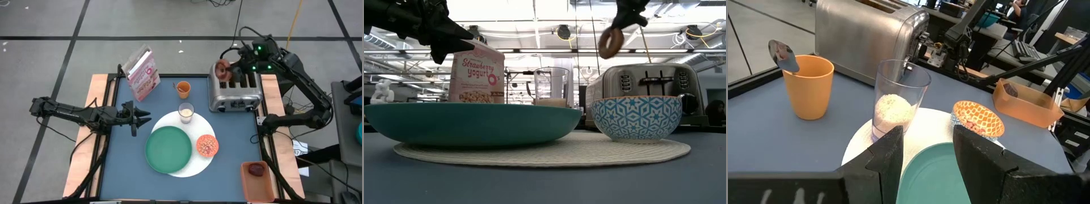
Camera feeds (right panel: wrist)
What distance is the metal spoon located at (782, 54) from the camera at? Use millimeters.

242

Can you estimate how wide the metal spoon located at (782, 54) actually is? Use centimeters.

3.0

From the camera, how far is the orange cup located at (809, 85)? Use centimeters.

29.4

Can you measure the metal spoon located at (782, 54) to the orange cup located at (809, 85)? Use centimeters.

6.4

